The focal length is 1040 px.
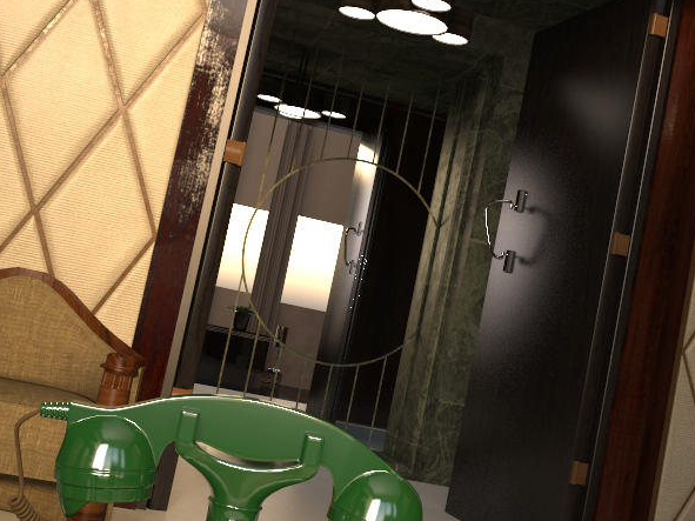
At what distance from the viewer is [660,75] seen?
10.2ft

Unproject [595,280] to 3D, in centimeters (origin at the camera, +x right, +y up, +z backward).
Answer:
(74, -6, -313)

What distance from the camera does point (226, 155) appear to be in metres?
2.81

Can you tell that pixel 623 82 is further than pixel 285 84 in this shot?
No

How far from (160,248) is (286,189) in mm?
1933

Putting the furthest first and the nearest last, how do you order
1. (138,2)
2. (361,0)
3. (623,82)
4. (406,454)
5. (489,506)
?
(406,454), (361,0), (489,506), (623,82), (138,2)

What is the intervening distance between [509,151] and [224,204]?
80.8 inches

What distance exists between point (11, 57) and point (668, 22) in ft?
6.26

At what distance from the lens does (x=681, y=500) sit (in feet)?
9.66

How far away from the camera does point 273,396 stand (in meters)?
4.61

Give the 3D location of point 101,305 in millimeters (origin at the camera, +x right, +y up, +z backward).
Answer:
(-606, -109, -2575)

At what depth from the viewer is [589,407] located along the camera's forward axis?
3075 mm

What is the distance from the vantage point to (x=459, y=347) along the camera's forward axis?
4479 mm

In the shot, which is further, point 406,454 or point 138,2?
point 406,454

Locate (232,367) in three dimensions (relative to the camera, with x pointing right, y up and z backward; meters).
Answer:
(-0.50, -0.46, -4.57)

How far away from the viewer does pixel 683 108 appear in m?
3.11

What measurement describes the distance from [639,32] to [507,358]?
115 centimetres

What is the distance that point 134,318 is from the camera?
2.59 m

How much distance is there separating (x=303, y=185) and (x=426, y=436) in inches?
48.1

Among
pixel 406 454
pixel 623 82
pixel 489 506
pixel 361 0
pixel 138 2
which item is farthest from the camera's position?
pixel 406 454

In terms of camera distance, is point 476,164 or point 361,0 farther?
point 476,164

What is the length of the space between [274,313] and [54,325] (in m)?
2.25

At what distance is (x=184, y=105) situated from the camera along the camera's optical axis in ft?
8.61
